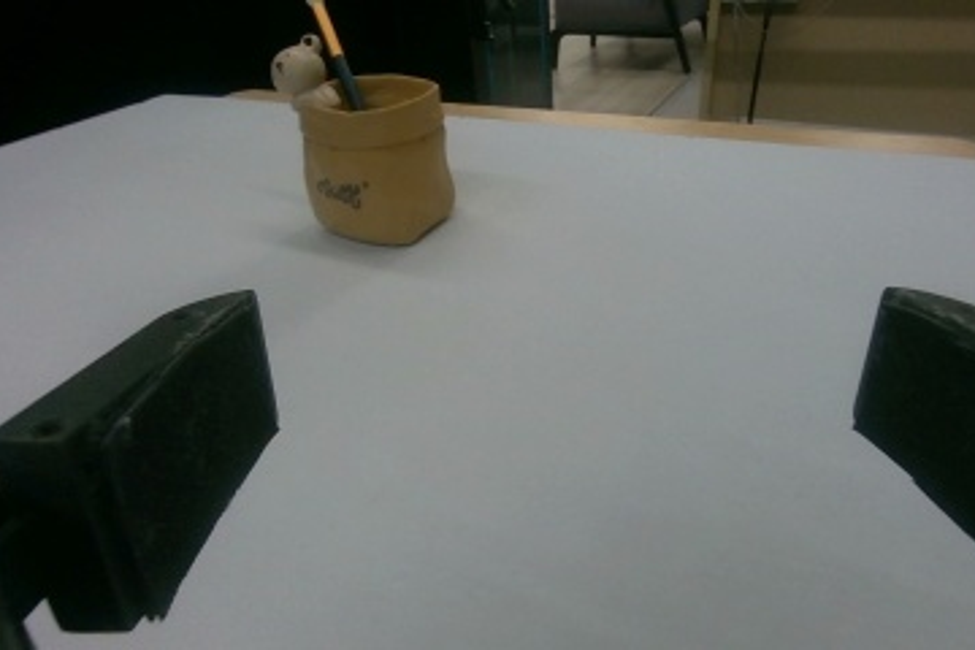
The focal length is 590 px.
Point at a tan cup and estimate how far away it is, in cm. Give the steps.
Location: (377, 171)
Endpoints: (304, 164), (444, 156)
Apparent size = sqrt((444 - 304)^2 + (164 - 156)^2) = 140 px
Physical size: about 7.8 cm
Distance = focal length * physical size / apparent size = 590 * 7.8 / 140 = 32.9 cm
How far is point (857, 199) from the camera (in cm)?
33.9
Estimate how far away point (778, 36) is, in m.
1.39
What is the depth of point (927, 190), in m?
0.34
